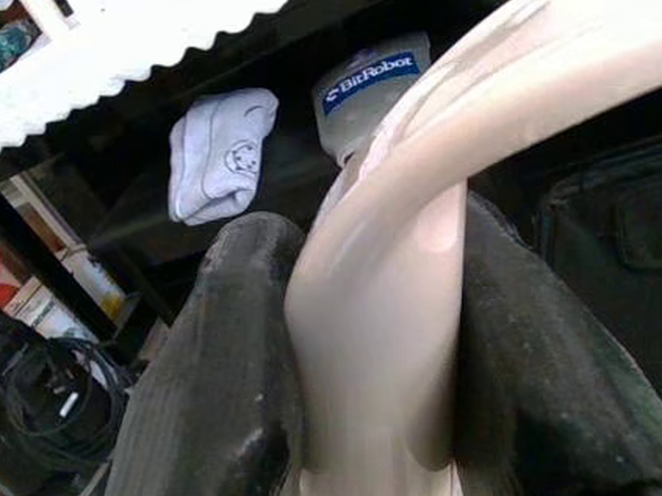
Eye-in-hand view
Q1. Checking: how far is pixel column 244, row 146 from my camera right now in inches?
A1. 35.5 in.

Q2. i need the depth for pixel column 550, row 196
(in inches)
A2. 37.5 in.

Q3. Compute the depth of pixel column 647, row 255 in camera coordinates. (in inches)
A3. 31.3 in.

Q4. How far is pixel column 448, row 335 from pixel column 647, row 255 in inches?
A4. 32.3 in.

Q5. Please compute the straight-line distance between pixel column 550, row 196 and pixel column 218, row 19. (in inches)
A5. 21.4 in.

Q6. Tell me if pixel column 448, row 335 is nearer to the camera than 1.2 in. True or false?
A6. False.

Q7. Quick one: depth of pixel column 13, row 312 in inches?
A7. 56.8 in.

